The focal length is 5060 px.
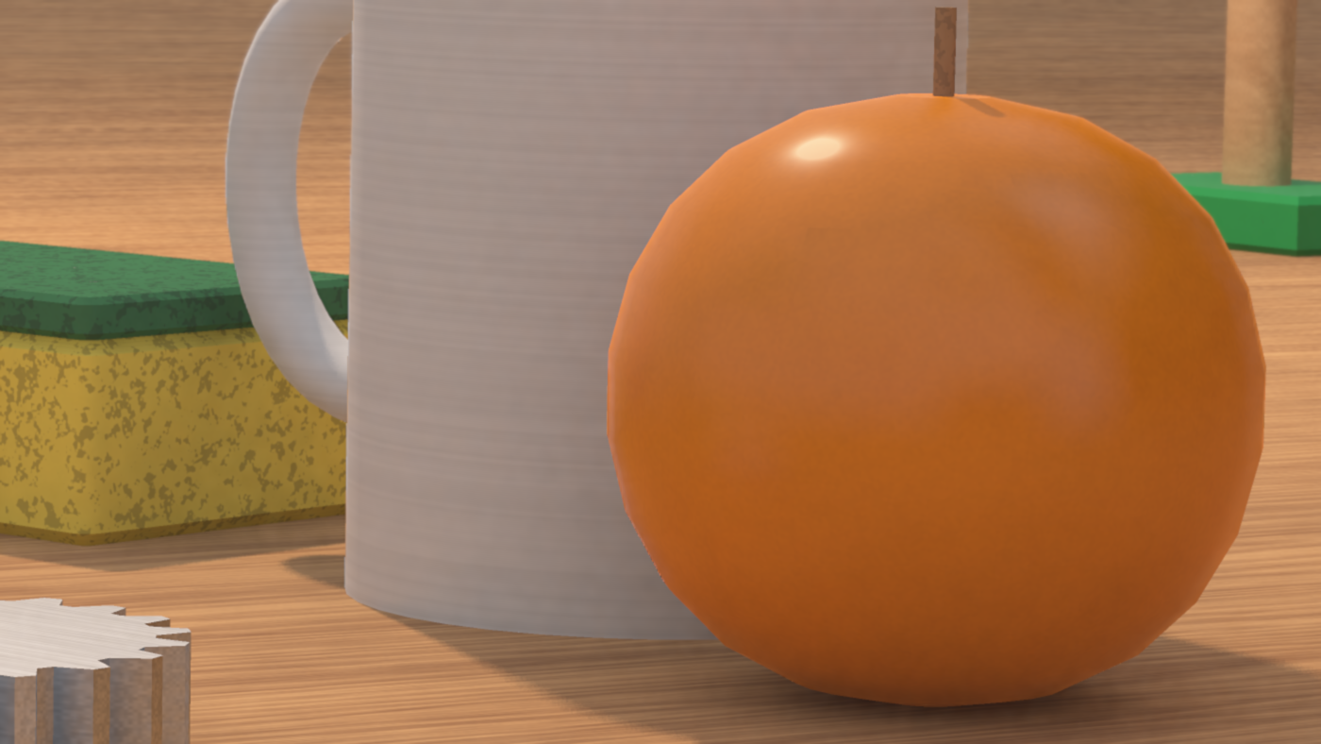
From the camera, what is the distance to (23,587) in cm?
66.2

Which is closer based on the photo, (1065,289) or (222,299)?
(1065,289)

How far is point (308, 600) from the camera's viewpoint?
0.656 meters

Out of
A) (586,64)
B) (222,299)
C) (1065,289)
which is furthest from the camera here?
(222,299)

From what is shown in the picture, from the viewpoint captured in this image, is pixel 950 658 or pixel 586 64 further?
pixel 586 64

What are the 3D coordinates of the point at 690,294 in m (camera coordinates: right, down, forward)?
(0.003, -0.009, 0.564)

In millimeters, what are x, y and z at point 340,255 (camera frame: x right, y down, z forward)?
(-76, -28, 1197)

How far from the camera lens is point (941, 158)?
56.1 centimetres

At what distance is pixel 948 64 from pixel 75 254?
22.3 cm

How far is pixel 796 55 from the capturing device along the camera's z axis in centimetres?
62.6

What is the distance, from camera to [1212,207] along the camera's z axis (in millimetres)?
1271

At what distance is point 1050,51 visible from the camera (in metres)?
2.498

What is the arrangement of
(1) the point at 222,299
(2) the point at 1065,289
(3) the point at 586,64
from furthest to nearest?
1. (1) the point at 222,299
2. (3) the point at 586,64
3. (2) the point at 1065,289

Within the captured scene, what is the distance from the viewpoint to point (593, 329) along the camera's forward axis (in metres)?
0.627

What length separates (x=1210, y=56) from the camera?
248.1 centimetres

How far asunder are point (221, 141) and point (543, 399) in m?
1.014

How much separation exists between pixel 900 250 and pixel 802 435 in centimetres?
2.3

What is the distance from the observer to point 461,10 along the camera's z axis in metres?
0.630

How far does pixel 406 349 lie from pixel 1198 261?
0.119 metres

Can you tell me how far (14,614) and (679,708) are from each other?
0.265 ft

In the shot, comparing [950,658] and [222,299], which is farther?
[222,299]

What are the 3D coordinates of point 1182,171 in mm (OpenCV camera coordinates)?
(163, -63, 1579)

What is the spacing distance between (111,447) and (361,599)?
0.205 ft
